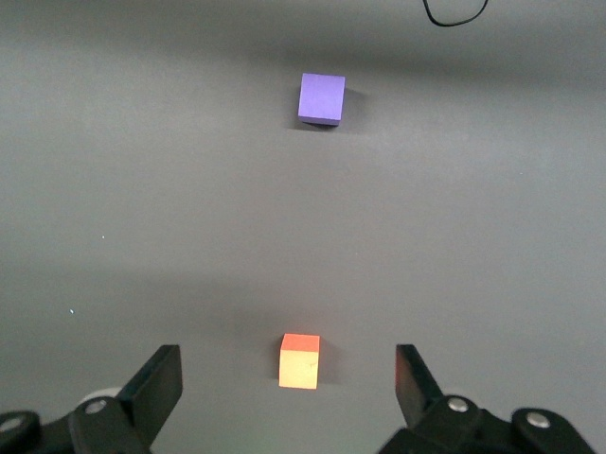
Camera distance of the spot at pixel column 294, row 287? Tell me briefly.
Looks like 62 centimeters.

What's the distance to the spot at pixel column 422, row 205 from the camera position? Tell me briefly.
Around 59 centimeters.

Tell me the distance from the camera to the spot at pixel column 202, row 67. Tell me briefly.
I'd estimate 58 centimeters.

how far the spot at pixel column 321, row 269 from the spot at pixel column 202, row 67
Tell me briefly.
Straight line: 38 centimeters.

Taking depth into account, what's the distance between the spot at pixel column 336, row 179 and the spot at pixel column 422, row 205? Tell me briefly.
They're about 15 centimeters apart.

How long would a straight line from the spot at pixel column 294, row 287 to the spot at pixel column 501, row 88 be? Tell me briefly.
About 45 centimeters apart.

